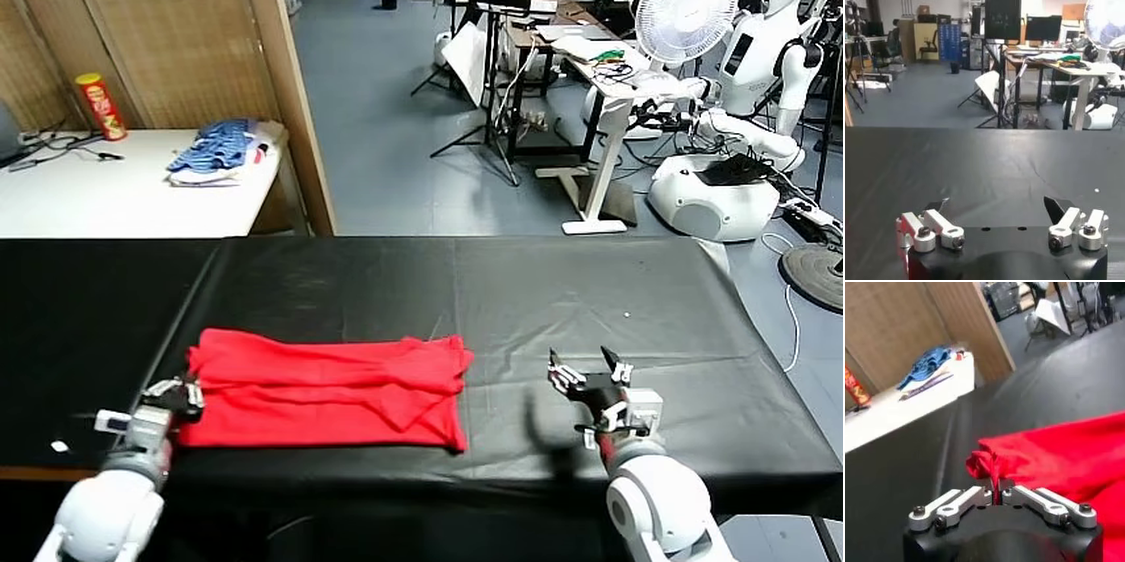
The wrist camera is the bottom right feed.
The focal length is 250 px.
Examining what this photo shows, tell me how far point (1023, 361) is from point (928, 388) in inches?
93.42

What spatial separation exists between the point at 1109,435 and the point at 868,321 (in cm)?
128.3

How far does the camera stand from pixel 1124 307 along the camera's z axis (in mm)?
2902

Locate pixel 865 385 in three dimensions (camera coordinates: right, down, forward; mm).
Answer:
(-643, -193, 1332)

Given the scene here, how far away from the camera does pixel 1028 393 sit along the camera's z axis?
0.47m

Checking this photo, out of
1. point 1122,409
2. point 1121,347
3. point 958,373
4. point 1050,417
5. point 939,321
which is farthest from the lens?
point 939,321

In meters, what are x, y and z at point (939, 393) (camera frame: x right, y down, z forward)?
(-0.138, -0.086, 0.758)

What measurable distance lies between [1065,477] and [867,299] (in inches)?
50.97

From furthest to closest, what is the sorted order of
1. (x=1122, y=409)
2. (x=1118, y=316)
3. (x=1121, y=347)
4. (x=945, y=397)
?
(x=1118, y=316) → (x=945, y=397) → (x=1121, y=347) → (x=1122, y=409)

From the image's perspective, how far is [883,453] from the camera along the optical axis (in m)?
0.56

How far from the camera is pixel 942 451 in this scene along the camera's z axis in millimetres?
437

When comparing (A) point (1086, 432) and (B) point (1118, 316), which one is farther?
(B) point (1118, 316)

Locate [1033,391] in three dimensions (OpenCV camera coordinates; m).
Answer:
(0.089, -0.057, 0.464)

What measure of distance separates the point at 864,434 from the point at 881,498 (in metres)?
0.44

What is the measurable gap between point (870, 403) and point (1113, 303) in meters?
3.29

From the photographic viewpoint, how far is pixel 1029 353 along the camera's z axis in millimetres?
3195

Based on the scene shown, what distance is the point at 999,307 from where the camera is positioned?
5958mm

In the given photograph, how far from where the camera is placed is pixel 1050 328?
332.5cm

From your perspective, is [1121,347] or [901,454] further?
[901,454]

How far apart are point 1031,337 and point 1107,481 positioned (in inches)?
145.25

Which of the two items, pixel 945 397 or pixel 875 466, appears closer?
pixel 875 466

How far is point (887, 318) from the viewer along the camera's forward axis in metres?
1.24

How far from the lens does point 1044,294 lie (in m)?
3.61
